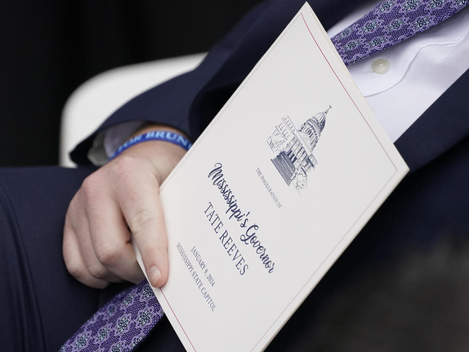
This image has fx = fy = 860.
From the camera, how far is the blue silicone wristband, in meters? I'd say 0.655 m.
